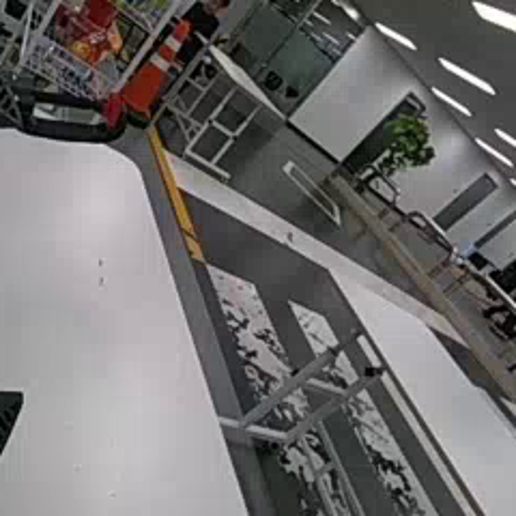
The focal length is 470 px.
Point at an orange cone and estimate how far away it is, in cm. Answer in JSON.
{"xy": [142, 89], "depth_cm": 338.2}
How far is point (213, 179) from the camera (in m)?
3.879
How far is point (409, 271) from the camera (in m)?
6.467
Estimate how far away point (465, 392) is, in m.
1.369
